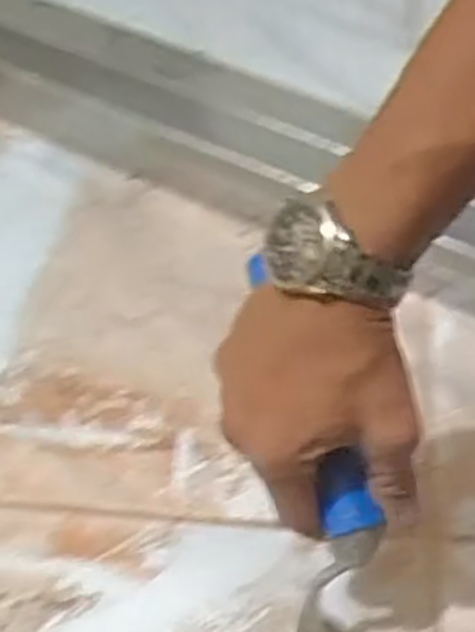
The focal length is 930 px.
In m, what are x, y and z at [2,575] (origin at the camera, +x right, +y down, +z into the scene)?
(-0.134, 0.148, 0.521)

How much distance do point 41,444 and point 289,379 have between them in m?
0.235

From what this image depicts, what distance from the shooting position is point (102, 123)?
759 mm

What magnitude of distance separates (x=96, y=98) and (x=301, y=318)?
1.312ft

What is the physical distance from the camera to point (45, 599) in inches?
20.07

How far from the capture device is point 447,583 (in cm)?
51.8

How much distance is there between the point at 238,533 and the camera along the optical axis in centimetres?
54.0

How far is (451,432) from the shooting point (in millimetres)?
592

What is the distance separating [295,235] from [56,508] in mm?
245

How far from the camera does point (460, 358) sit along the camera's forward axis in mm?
636

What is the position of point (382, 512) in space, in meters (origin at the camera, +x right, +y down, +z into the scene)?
(0.069, 0.094, 0.435)

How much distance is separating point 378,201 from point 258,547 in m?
0.233

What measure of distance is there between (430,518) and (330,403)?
0.600ft

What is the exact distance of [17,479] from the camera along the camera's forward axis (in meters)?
0.566

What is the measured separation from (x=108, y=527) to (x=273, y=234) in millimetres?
222

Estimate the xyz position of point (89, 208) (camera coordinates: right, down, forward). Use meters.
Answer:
(-0.112, -0.078, 0.738)

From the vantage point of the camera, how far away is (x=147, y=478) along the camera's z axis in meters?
0.568

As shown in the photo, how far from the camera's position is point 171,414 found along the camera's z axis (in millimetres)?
602
